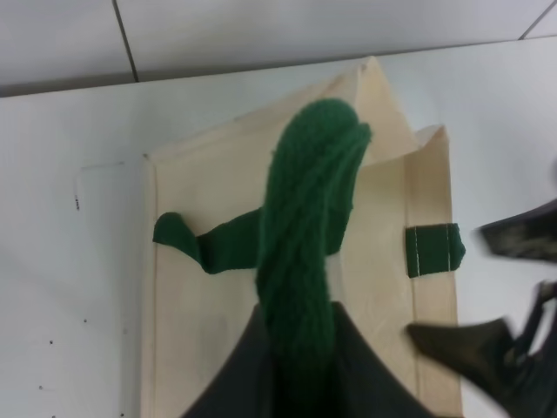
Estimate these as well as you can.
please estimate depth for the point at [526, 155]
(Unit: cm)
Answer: 52.7 centimetres.
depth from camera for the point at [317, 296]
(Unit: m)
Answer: 0.095 metres.
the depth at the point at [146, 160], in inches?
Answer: 18.7 inches.
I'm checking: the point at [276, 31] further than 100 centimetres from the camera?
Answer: Nope.
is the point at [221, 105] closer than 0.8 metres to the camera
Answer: Yep.
